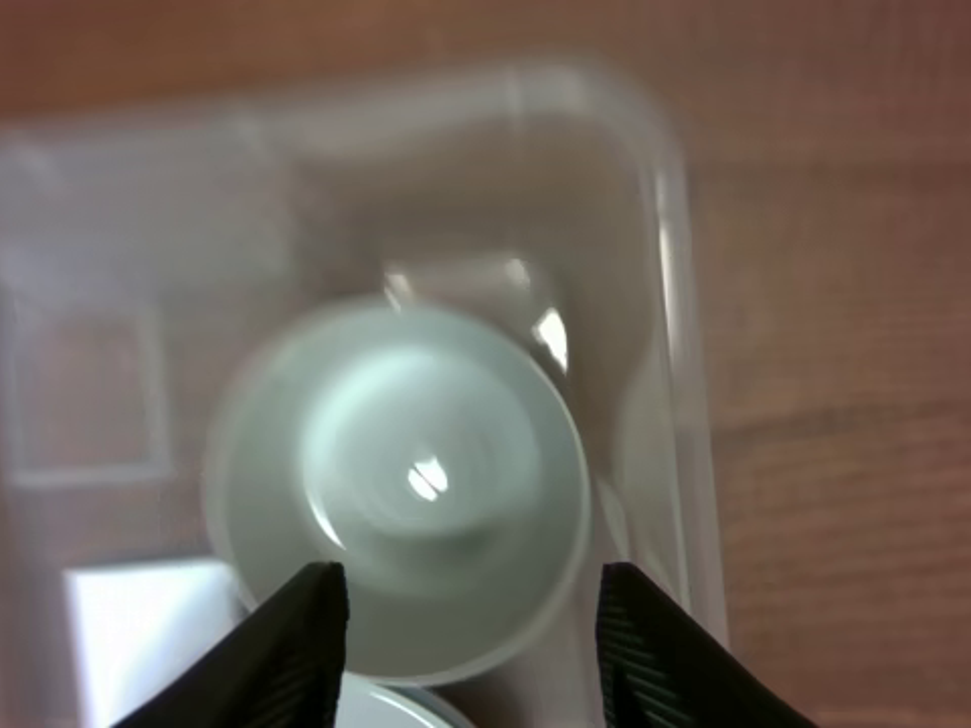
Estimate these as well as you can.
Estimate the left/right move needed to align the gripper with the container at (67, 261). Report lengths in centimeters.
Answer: left: 17.3cm
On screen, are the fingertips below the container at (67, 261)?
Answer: yes
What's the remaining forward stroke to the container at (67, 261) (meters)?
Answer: 0.205m
